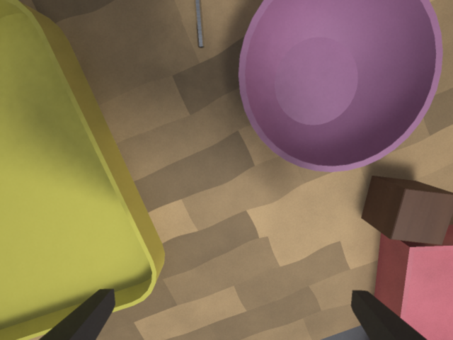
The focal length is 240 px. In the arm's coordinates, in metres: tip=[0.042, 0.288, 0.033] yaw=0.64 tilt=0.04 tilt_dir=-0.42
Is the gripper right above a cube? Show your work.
Cube: pixel (408, 210)
Spot straight below the gripper: (229, 221)
Error right in the picture ≈ 0.096 m
Error up in the picture ≈ 0.018 m
Picture right, in the arm's axes = (cos(yaw), sin(yaw)) = (cos(0.64), sin(0.64)) = (0.802, 0.597)
Picture up, in the arm's axes = (-sin(yaw), cos(yaw)) = (-0.597, 0.802)
Move = error right * picture right + error up * picture up = 0.096 * (0.802, 0.597) + 0.018 * (-0.597, 0.802) = (0.066, 0.072) m
New position = tip + move = (0.042, 0.288) + (0.066, 0.072) = (0.108, 0.360) m
Length of the move = sqrt(0.066^2 + 0.072^2) = 0.098 m
Lined up (within 0.02 m)? 0.098 >= 0.02, so no
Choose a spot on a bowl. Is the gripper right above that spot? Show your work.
Bowl: pixel (339, 77)
Spot straight below the gripper: (229, 221)
Error right in the picture ≈ 0.065 m
Error up in the picture ≈ 0.090 m
Picture right, in the arm's axes = (cos(yaw), sin(yaw)) = (cos(0.64), sin(0.64)) = (0.802, 0.597)
Picture up, in the arm's axes = (-sin(yaw), cos(yaw)) = (-0.597, 0.802)
Move = error right * picture right + error up * picture up = 0.065 * (0.802, 0.597) + 0.090 * (-0.597, 0.802) = (-0.002, 0.111) m
New position = tip + move = (0.042, 0.288) + (-0.002, 0.111) = (0.040, 0.399) m
Length of the move = sqrt((-0.002)^2 + 0.111^2) = 0.111 m
Lined up (within 0.02 m)? 0.111 >= 0.02, so no
